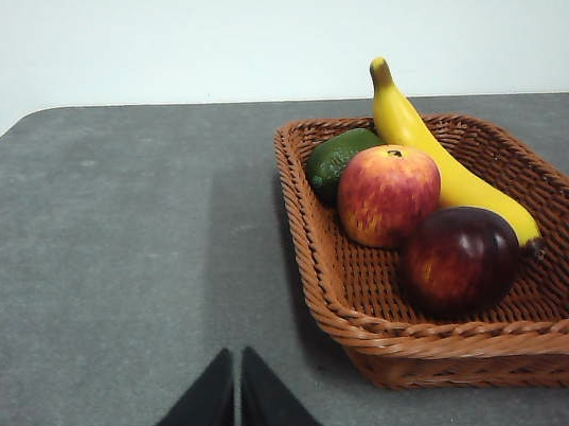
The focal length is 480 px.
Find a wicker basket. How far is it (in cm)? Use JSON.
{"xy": [388, 340], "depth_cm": 20.7}
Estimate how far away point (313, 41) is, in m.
0.661
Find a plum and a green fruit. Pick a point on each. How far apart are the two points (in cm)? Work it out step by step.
Plum: at (458, 259), depth ≈ 26.1 cm
Green fruit: at (338, 157), depth ≈ 38.2 cm
Gap across the image ≈ 8.7 cm
Depth gap = 38.2 - 26.1 = 12.1 cm
Straight-line distance = sqrt(gap across the image^2 + depth gap^2) = sqrt(8.7^2 + 12.1^2) = 14.9 cm
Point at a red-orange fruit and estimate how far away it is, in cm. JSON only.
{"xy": [388, 193], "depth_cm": 31.9}
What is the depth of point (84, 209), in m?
0.433
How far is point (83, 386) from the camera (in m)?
0.264
